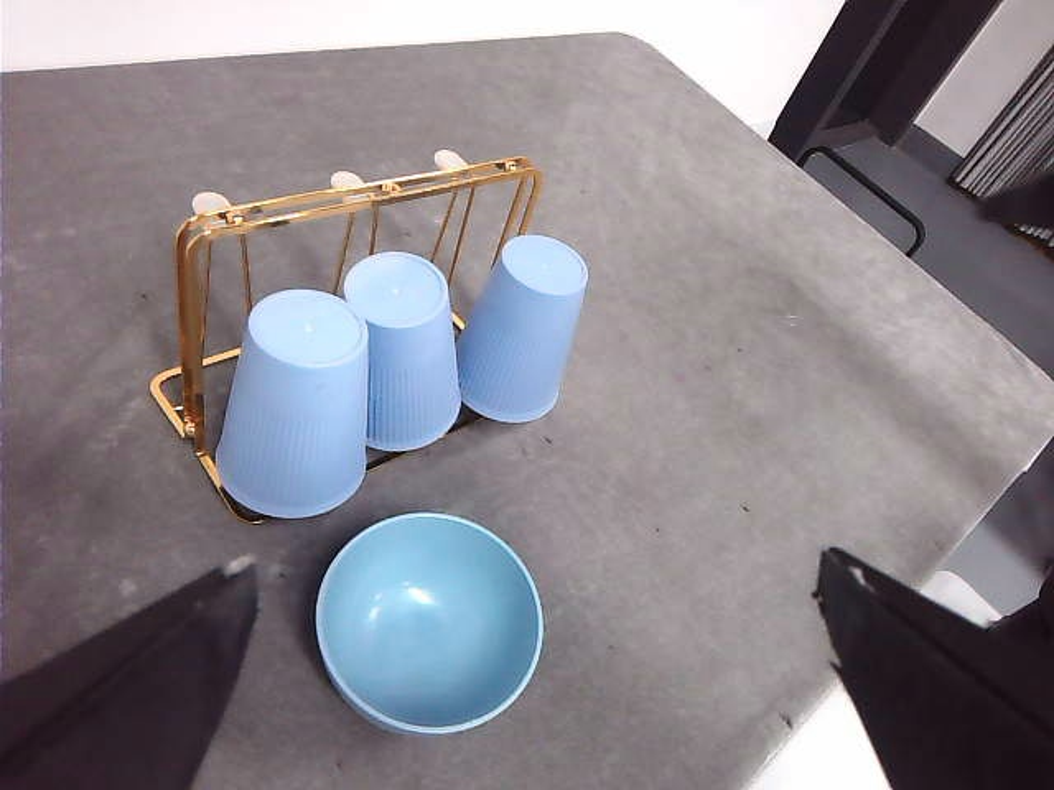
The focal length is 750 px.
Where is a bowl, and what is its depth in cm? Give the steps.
Pixel: (430, 626)
Endpoints: (317, 623), (542, 623)
Size in pixels = 542 - 317 = 225 px
Actual size ≈ 11.9 cm
Distance from the camera = focal length × actual size / size in pixels = 750 × 11.9 / 225 = 39.7 cm
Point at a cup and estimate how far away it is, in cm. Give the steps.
Pixel: (290, 453)
Endpoints: (288, 517), (295, 290)
Size in pixels = √((295 - 288)² + (517 - 290)²) = 227 px
Actual size ≈ 12.6 cm
Distance from the camera = focal length × actual size / size in pixels = 750 × 12.6 / 227 = 41.6 cm
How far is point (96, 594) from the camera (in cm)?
40.4
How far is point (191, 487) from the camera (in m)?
0.460
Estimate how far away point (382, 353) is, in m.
0.409
